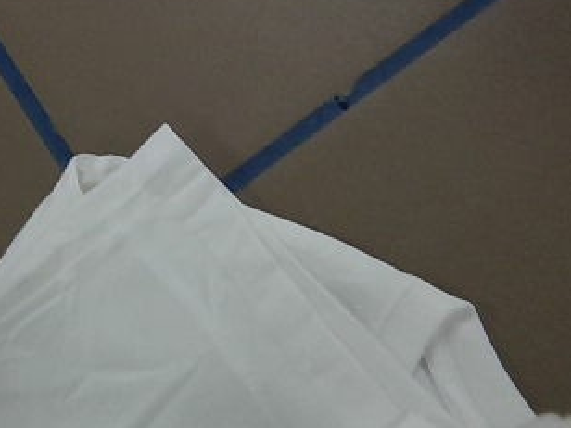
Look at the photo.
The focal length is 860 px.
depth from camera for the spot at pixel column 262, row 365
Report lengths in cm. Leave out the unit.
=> 37
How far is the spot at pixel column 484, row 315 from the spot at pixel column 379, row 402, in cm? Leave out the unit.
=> 6
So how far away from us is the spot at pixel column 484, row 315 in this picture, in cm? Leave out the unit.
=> 37
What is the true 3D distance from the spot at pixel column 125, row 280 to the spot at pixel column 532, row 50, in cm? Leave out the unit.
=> 22
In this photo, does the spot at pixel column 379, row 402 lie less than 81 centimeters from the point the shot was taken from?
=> Yes
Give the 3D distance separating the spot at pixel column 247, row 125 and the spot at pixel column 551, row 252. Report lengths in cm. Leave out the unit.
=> 15
